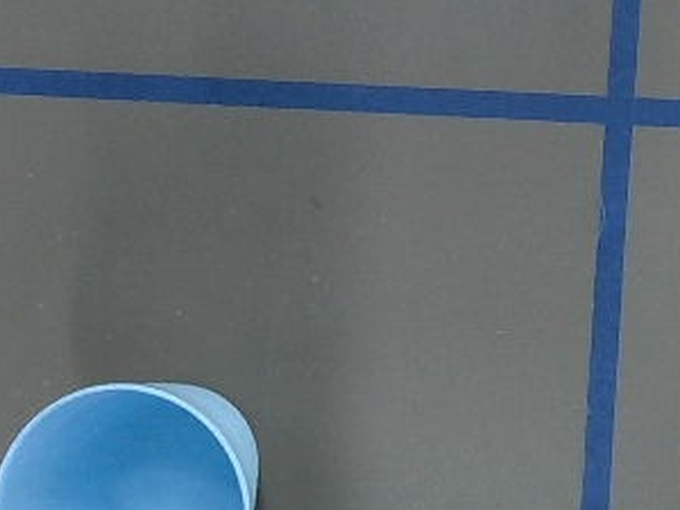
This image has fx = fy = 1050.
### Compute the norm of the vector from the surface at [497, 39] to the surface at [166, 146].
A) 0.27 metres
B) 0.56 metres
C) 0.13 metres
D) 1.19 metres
C) 0.13 metres

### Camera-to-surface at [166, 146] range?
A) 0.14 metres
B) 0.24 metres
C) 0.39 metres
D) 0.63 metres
C) 0.39 metres

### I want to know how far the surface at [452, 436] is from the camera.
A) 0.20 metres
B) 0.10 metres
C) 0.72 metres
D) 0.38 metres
D) 0.38 metres

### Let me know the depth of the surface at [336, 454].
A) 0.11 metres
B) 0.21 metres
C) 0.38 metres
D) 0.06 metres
C) 0.38 metres

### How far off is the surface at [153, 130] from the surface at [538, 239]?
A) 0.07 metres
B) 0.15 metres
B) 0.15 metres

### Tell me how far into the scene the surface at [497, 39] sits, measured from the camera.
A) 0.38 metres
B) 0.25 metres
A) 0.38 metres

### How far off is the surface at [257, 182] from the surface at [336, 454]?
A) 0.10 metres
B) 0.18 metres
A) 0.10 metres

